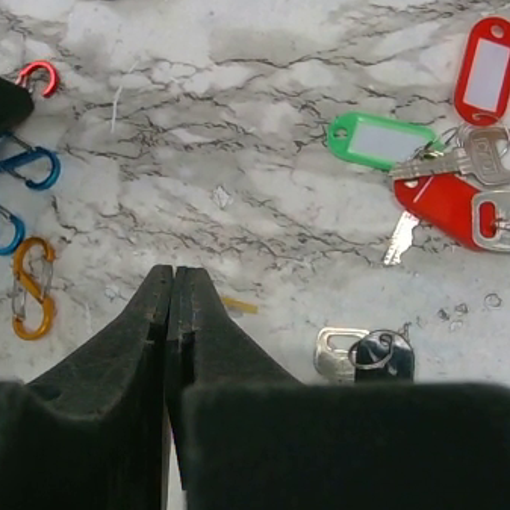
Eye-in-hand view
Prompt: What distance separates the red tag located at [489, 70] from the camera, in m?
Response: 0.248 m

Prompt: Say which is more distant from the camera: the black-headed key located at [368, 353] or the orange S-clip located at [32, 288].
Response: the orange S-clip

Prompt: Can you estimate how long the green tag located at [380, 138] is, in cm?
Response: 3.9 cm

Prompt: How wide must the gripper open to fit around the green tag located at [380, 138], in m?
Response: 0.024 m

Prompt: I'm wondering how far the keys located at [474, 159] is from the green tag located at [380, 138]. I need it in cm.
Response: 3.9 cm

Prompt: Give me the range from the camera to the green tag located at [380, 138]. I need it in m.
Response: 0.257 m

